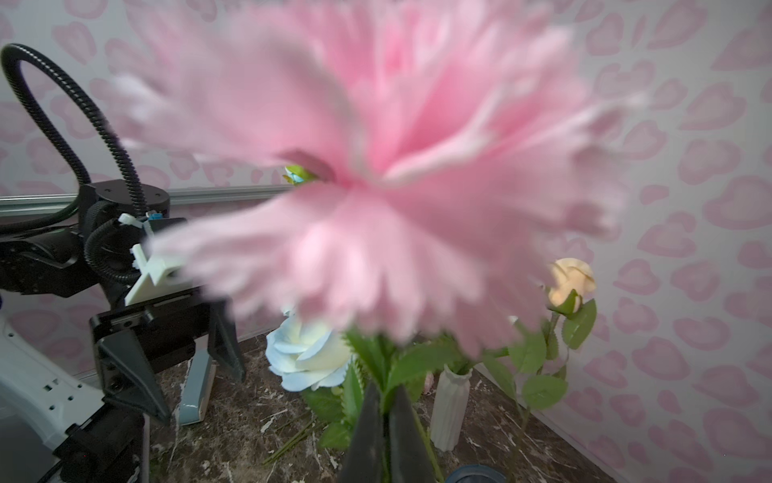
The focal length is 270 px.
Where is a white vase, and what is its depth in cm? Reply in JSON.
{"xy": [451, 396], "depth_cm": 50.1}
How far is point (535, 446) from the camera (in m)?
0.575
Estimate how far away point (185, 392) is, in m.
0.561
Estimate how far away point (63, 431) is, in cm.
36.9
